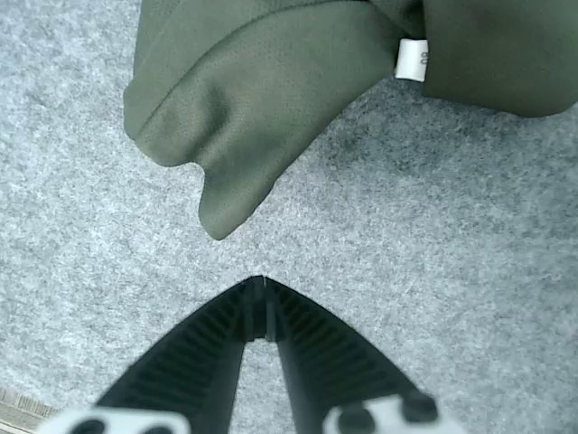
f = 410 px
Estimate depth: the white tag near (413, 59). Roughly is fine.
I'd estimate 14 centimeters.
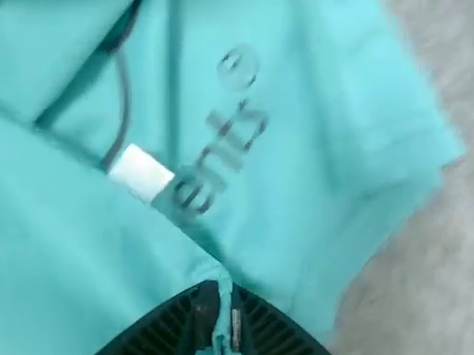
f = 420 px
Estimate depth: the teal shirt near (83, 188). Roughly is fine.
I'd estimate 12 centimeters.
